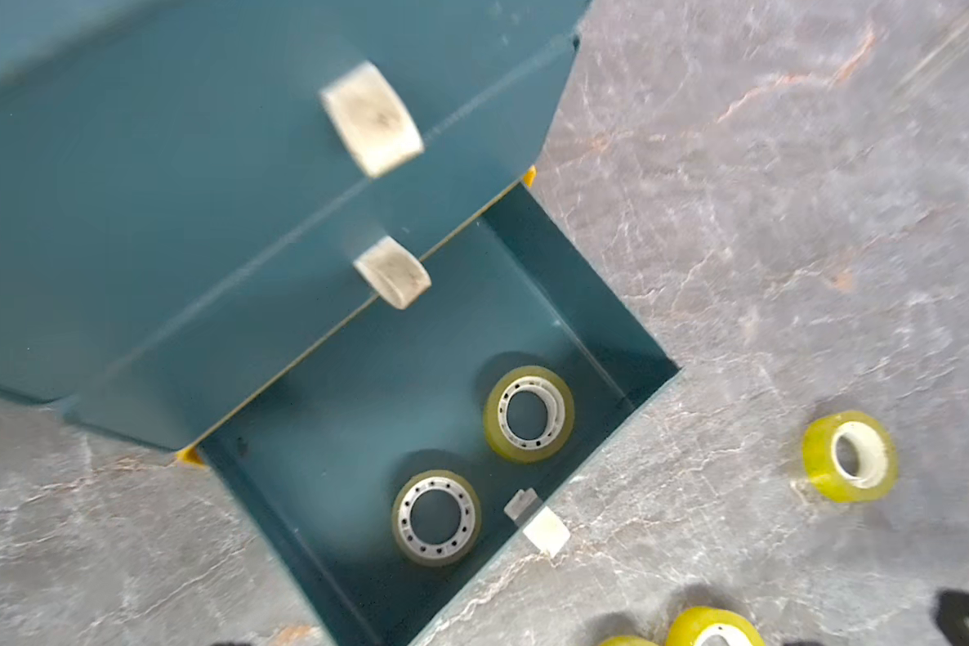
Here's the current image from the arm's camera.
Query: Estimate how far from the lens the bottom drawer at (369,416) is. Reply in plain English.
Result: The bottom drawer at (369,416) is at a depth of 28.8cm.
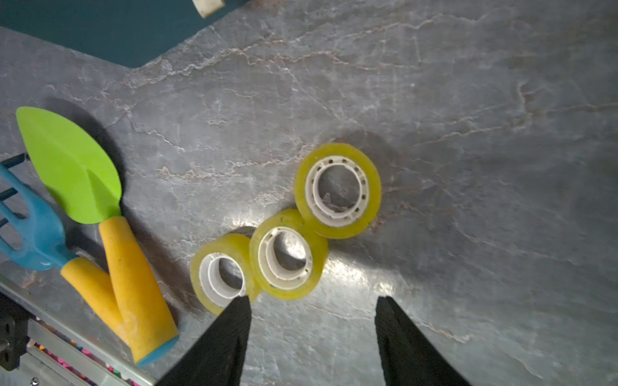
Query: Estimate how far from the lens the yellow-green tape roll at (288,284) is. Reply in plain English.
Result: The yellow-green tape roll at (288,284) is at a depth of 13.2cm.
